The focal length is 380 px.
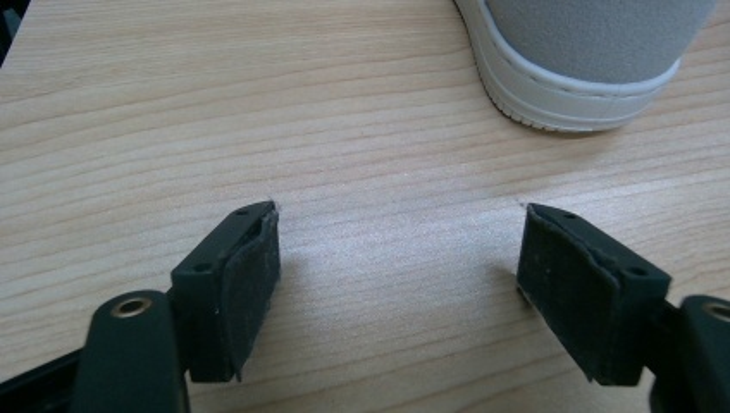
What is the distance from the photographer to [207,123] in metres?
0.135

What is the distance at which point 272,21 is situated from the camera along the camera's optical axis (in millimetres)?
163

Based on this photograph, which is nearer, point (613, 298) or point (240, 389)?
point (613, 298)

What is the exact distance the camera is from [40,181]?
4.82 inches

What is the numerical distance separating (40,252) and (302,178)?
0.081 metres

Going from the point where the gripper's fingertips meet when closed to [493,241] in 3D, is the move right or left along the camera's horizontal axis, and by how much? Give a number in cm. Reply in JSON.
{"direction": "right", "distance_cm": 2.9}

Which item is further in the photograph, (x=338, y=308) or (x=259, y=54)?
(x=259, y=54)

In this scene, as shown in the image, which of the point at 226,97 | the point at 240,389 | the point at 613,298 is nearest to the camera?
the point at 613,298

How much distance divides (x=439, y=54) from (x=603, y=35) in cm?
6.2

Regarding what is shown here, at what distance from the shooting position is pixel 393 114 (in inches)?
5.40

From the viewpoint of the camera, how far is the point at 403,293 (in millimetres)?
105

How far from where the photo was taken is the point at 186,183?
0.123 meters

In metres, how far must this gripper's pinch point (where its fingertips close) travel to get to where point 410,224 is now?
0.005

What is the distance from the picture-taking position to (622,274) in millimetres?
63

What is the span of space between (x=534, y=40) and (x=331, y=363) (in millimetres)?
112

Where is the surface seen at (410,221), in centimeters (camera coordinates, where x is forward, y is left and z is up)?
(11.6, -1.4, -0.4)

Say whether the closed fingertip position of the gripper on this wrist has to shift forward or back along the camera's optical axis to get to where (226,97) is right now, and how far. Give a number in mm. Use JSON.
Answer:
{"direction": "forward", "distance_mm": 27}

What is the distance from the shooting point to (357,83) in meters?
0.145

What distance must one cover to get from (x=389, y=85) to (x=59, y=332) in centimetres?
13.0

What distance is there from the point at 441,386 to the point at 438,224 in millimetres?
45

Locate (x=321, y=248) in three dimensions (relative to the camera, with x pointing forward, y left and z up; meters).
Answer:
(0.112, 0.013, -0.012)

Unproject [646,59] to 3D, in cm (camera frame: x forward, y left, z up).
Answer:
(10.9, -8.2, 4.3)

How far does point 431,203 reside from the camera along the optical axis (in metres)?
0.119

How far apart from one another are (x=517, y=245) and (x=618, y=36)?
6.5 centimetres

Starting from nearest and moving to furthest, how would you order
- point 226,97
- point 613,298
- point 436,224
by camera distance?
point 613,298
point 436,224
point 226,97

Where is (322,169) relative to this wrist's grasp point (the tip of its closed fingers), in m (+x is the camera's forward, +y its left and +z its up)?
(0.012, 0.024, 0.020)

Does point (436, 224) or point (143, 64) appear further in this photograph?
point (143, 64)
